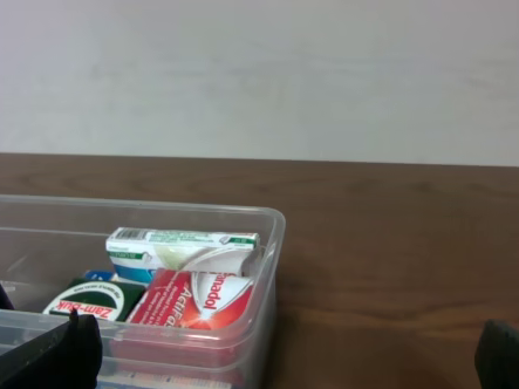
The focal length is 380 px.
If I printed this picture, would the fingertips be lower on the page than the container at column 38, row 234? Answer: Yes
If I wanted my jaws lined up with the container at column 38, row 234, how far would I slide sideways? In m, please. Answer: Left: 0.227 m
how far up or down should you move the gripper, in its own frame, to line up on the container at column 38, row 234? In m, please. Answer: Down: 0.091 m
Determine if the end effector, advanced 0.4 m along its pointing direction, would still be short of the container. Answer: No
